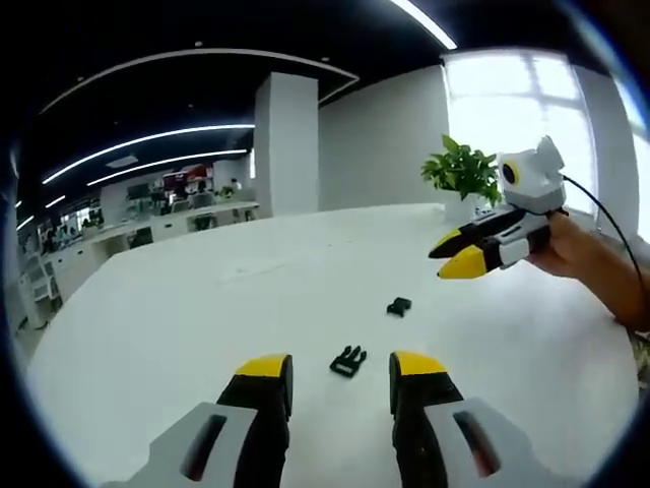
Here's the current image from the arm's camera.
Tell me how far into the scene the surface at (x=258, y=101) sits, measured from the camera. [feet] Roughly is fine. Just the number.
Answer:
7
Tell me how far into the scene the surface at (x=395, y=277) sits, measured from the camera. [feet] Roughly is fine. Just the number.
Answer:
1
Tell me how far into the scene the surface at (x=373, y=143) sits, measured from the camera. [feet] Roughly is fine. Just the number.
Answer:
9
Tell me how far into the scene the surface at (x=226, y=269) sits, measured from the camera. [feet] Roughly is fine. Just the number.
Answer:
1
